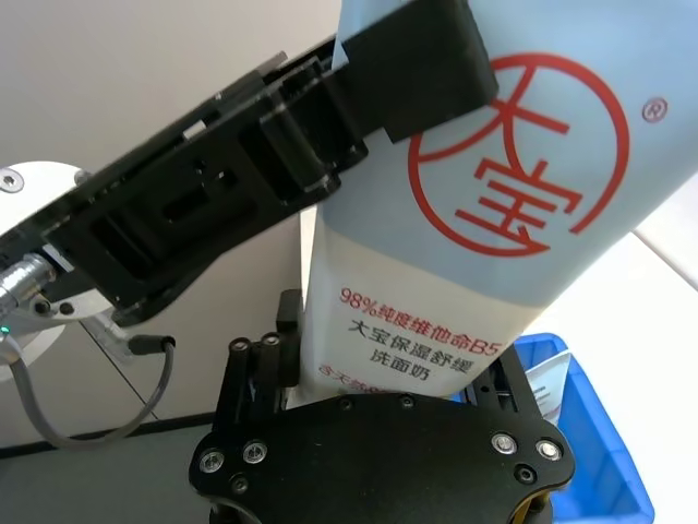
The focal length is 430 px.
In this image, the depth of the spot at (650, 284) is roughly 53.0 cm.
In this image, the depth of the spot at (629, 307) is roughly 51.2 cm.
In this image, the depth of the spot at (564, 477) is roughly 10.3 cm.
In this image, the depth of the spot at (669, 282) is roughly 52.7 cm.
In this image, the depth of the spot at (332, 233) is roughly 9.7 cm.
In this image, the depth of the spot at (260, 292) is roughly 100.2 cm.
